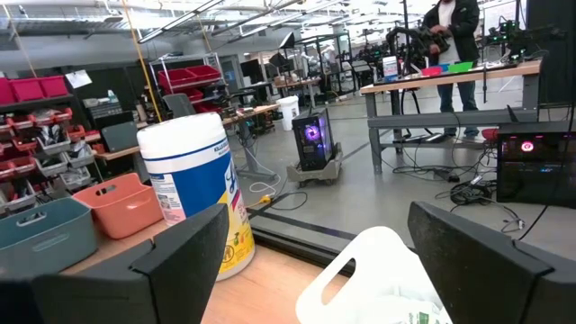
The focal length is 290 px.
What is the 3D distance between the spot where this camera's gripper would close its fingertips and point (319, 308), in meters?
0.210

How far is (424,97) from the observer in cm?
304.2

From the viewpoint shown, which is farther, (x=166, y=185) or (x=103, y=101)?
(x=103, y=101)

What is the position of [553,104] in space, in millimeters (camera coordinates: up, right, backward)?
(484, 2197, -2390)

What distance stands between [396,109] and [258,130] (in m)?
1.776

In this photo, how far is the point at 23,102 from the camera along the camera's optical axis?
1.504 m

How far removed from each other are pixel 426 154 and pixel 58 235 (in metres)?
2.627

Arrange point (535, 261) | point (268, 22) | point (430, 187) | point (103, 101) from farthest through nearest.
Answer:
point (268, 22), point (103, 101), point (430, 187), point (535, 261)

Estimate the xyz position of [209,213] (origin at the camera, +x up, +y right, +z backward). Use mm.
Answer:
(-16, -26, -93)

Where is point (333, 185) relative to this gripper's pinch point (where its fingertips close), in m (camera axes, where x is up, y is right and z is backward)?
(-0.160, 0.341, -2.192)

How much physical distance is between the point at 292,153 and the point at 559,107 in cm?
239.2

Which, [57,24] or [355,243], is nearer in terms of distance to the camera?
[355,243]

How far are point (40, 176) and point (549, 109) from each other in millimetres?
3647

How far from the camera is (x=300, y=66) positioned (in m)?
4.260

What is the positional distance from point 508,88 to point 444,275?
347.7 cm

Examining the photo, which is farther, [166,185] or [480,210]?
[480,210]

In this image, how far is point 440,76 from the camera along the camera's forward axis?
154.7 centimetres

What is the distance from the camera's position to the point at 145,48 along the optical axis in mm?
3845

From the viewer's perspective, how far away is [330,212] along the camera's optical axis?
191.1 centimetres

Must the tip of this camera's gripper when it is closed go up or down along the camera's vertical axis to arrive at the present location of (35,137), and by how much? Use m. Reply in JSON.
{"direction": "up", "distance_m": 0.159}

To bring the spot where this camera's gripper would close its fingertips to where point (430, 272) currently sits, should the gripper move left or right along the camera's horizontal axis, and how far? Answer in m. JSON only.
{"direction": "right", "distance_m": 0.035}

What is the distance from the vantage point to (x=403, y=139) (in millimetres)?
2303

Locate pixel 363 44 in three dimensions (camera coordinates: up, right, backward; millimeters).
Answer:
(1791, 1122, -4381)

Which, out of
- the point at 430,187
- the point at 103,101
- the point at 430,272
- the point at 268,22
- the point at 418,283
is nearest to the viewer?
the point at 430,272

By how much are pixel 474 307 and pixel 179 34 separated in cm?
464.9

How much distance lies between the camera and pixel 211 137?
0.336 metres

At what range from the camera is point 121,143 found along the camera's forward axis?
1.913m
